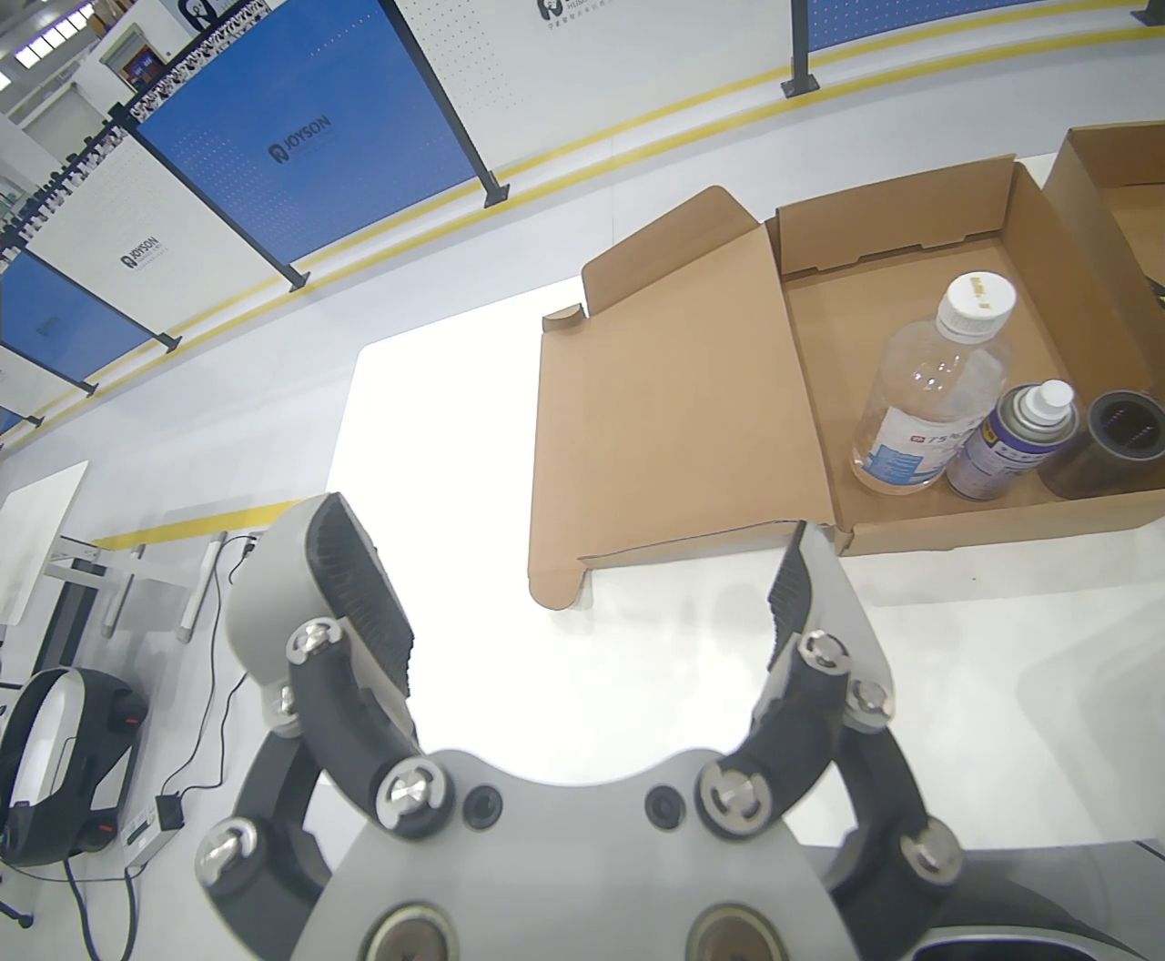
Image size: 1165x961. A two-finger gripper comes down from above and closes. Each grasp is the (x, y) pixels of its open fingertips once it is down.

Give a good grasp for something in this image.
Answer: [[882, 323], [1039, 366]]

